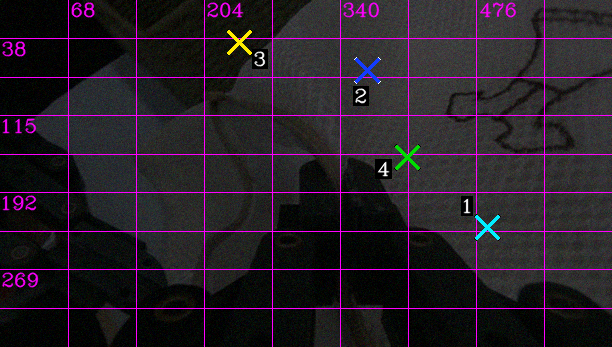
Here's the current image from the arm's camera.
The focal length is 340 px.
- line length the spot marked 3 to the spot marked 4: 24.9 cm
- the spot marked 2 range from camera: 15.2 cm
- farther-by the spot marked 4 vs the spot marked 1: 2.7 cm
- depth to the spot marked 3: 32.0 cm
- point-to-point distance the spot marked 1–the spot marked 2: 8.6 cm
